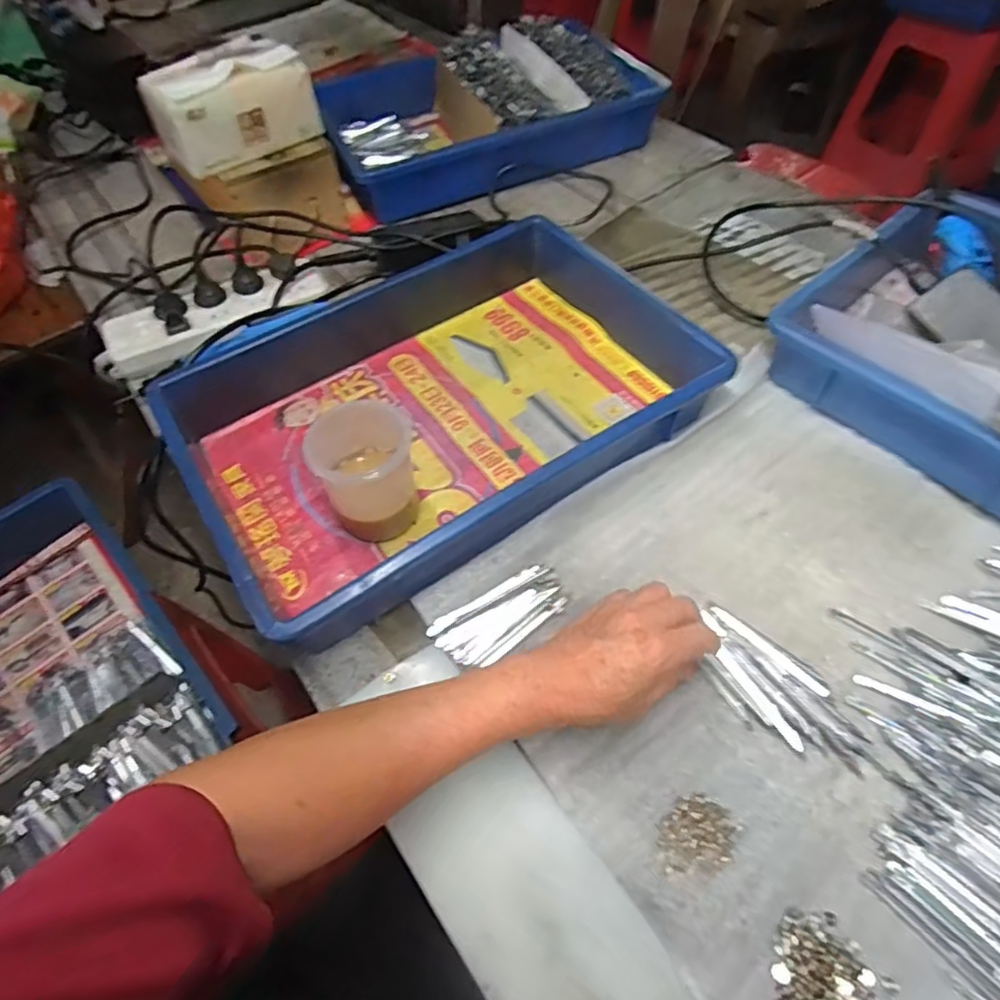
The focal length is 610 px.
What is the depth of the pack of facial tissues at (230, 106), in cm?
67.2
